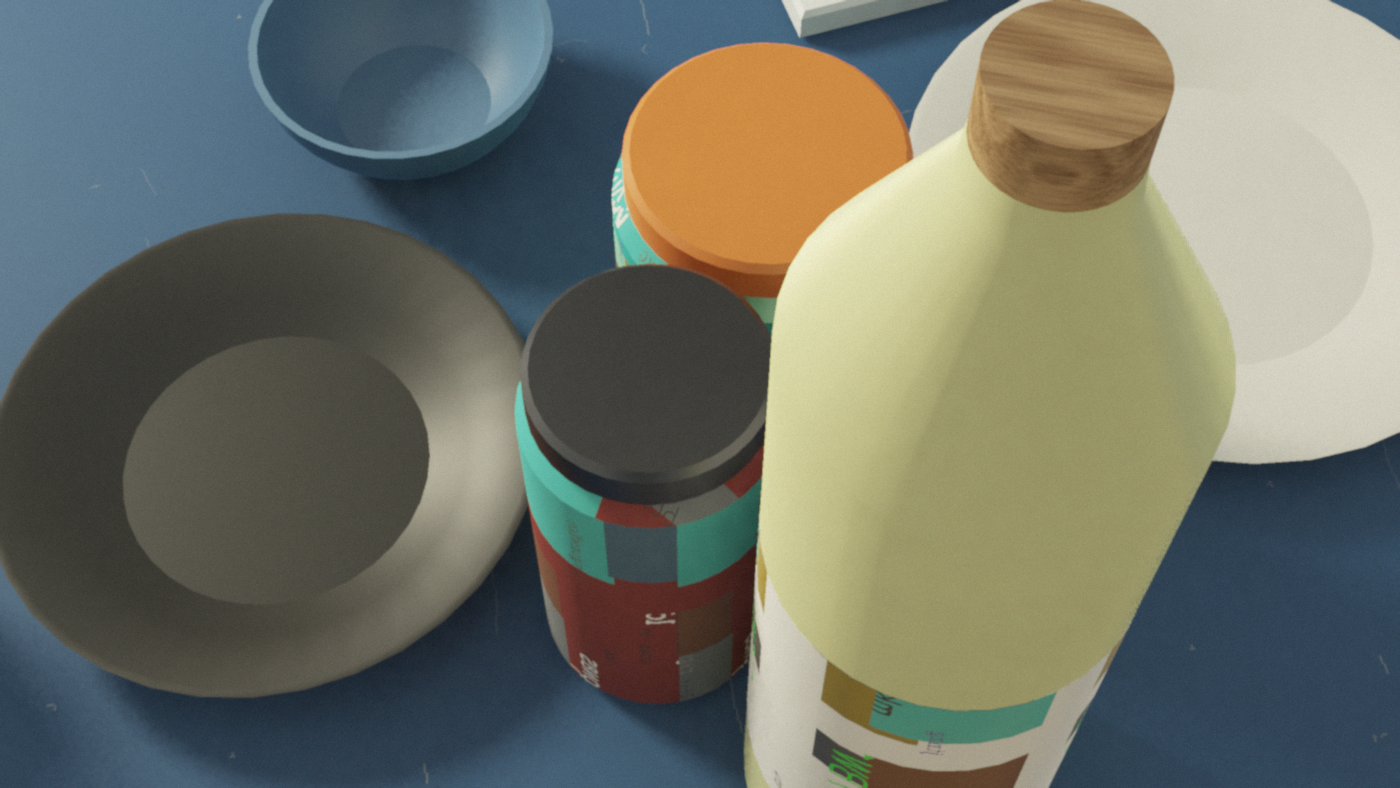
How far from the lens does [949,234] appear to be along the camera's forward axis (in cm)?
30.7

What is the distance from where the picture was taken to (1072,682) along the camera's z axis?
40.0cm

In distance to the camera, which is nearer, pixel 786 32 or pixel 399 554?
pixel 399 554

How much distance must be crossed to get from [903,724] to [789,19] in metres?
0.363

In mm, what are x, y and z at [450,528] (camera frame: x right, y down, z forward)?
(-78, 42, 579)

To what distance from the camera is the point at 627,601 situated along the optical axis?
0.493 metres

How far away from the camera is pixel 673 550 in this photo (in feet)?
1.529

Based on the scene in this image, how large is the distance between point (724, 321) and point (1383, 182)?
12.19 inches

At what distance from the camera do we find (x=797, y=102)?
1.681ft

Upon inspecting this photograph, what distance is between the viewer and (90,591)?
0.564m

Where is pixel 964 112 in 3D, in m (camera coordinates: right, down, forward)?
(0.094, -0.100, 0.660)

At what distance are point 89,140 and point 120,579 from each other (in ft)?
0.603

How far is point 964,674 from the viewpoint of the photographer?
380mm

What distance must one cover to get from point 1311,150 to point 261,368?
14.85 inches

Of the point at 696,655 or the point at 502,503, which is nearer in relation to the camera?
the point at 696,655

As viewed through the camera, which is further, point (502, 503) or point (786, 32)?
point (786, 32)

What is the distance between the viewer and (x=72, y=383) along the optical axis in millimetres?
601
